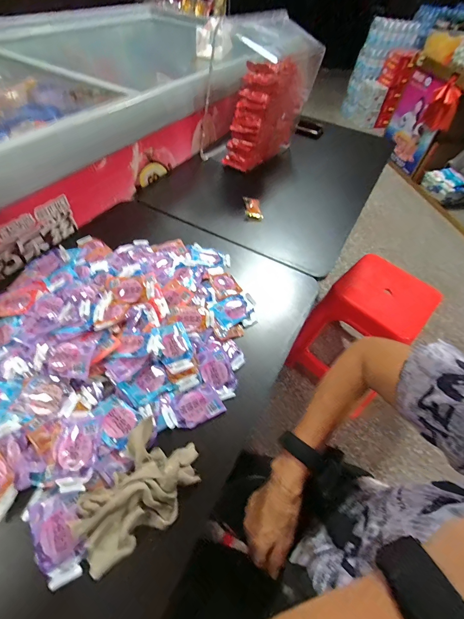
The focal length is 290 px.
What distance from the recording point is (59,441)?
33.7cm

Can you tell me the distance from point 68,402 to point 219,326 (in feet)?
0.766

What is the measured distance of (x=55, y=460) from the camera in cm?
32.8

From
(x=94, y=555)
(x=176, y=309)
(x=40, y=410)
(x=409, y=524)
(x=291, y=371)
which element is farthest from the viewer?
(x=291, y=371)

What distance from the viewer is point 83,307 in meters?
0.432

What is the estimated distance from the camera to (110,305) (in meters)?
0.450

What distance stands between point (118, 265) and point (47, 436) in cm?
28.1

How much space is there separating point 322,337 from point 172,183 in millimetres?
916

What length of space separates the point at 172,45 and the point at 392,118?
1898 mm

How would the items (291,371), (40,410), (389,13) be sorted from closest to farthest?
(40,410) → (291,371) → (389,13)

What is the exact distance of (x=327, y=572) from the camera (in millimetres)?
335

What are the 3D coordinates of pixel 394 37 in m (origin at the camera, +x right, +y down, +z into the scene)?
(1.037, -1.733, 1.823)

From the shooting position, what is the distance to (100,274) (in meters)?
0.475

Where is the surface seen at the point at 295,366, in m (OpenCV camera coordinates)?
(0.267, 0.242, 1.208)

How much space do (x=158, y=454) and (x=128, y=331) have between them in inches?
6.90

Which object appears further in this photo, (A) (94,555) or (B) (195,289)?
(B) (195,289)

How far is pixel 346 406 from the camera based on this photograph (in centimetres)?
38.1

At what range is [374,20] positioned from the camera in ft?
6.277

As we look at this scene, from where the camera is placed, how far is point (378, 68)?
2029mm

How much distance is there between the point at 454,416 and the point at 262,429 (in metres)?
0.900

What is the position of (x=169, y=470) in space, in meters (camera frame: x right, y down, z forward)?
(-0.071, 0.182, 0.323)

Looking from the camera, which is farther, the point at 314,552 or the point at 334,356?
the point at 334,356

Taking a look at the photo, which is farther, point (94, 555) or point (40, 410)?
point (40, 410)
